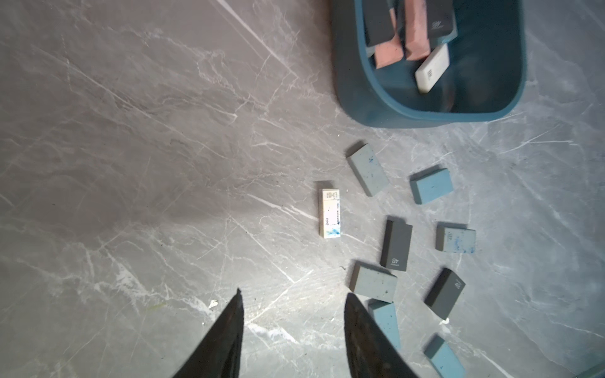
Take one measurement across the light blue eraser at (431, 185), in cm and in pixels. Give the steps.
Physical size ≈ 2.6 cm
Edges: (427, 175), (436, 198)
Apparent size = √((436 − 427)² + (198 − 175)²) = 25 px
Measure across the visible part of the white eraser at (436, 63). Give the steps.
Physical size ≈ 5.0 cm
Edges: (417, 87), (448, 49)
Apparent size = √((448 − 417)² + (87 − 49)²) = 49 px
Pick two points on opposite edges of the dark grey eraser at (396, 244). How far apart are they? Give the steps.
Physical size ≈ 2.7 cm
Edges: (383, 243), (409, 246)
Apparent size = √((409 − 383)² + (246 − 243)²) = 26 px
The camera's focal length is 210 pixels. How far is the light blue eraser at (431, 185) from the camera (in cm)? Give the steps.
Distance = focal length × physical size / apparent size = 210 × 2.6 / 25 = 21.8 cm
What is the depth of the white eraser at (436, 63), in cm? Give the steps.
Distance = focal length × physical size / apparent size = 210 × 5.0 / 49 = 21.4 cm
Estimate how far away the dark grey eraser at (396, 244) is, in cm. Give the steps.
Distance = focal length × physical size / apparent size = 210 × 2.7 / 26 = 21.8 cm
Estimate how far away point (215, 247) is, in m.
0.181
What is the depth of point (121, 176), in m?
0.166
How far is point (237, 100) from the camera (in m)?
0.189
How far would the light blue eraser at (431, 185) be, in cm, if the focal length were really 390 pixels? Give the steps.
Distance = focal length × physical size / apparent size = 390 × 2.6 / 25 = 40.6 cm
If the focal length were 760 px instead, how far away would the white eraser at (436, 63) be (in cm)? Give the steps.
Distance = focal length × physical size / apparent size = 760 × 5.0 / 49 = 77.6 cm
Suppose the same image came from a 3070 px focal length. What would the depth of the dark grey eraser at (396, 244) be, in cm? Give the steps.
Distance = focal length × physical size / apparent size = 3070 × 2.7 / 26 = 318.8 cm
